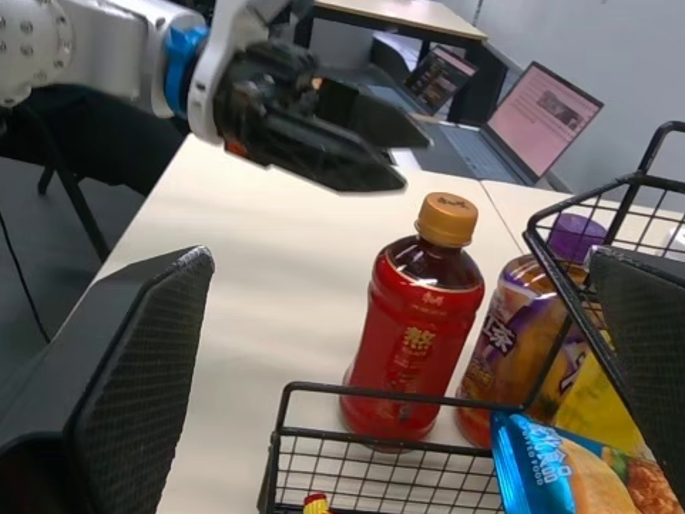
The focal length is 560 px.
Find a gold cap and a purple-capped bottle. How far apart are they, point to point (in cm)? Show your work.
Gold cap: at (446, 224), depth: about 28.8 cm
Purple-capped bottle: at (524, 319), depth: about 32.0 cm
Gap in the image plane: about 7.5 cm
Depth gap = 32.0 - 28.8 = 3.2 cm
Straight-line distance = sqrt(gap in the image plane^2 + depth gap^2) = sqrt(7.5^2 + 3.2^2) = 8.2 cm
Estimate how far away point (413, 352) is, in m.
0.306
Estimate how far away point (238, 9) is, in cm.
27.6
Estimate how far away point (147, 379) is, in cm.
7.1
